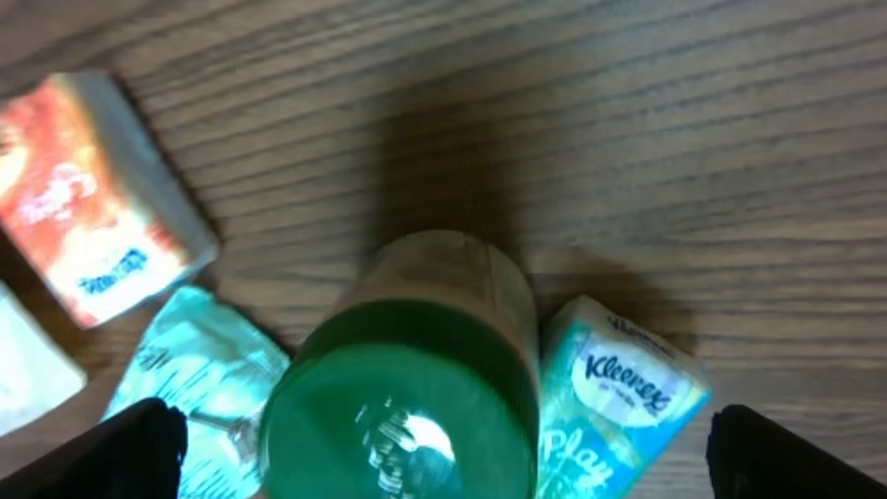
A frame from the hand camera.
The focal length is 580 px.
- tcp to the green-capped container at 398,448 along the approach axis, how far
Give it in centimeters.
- Roughly 2.1 cm ahead of the tips.
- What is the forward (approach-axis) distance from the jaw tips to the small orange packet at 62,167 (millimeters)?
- 98 mm more.
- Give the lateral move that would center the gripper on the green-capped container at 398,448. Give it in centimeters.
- 1.3 cm left to line up with the green-capped container at 398,448.
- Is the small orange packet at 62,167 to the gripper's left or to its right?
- Left.
